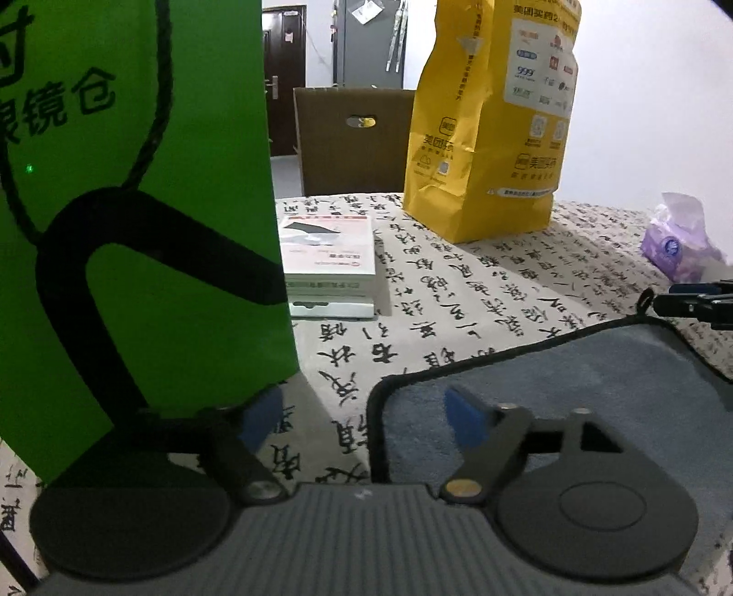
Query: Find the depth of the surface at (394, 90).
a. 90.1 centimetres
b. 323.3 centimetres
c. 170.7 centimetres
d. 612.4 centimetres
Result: a.
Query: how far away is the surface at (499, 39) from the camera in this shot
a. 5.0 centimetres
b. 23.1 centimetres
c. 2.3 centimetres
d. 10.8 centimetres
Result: b.
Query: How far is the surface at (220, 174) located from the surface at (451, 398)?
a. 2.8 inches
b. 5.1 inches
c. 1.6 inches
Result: b.
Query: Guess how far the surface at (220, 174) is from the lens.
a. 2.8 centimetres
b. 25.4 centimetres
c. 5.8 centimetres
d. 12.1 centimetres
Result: d.
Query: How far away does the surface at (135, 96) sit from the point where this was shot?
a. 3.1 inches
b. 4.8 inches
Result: a.
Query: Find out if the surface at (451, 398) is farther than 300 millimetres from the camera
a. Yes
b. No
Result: b.
